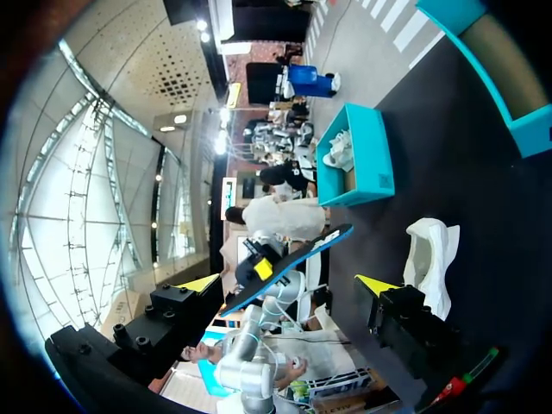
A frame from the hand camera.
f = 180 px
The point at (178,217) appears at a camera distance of five hundred ninety-five centimetres.
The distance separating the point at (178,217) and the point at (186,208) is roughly fifty-four centimetres.
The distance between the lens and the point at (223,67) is four hundred ninety-four centimetres.
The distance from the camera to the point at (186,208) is six hundred thirty-one centimetres.
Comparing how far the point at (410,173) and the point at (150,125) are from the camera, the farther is the point at (150,125).
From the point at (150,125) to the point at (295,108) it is four hundred eighty-three centimetres.
